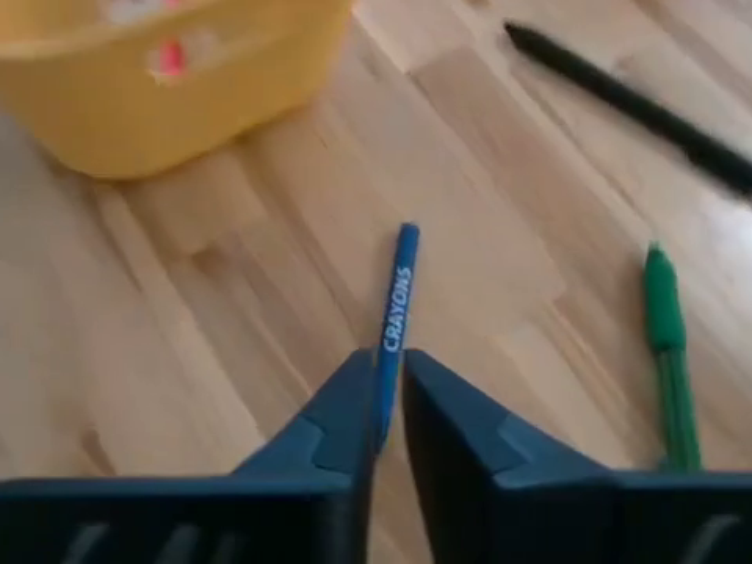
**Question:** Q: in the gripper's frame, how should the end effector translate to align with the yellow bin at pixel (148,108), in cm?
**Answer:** left by 7.2, up by 5.2

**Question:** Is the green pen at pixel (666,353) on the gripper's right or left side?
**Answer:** right

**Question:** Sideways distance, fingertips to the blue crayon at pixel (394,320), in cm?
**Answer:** right by 0.7

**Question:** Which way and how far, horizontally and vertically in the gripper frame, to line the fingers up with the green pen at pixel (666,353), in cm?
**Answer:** right by 10.8, down by 3.3

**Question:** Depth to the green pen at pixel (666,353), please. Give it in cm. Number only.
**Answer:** 18.5

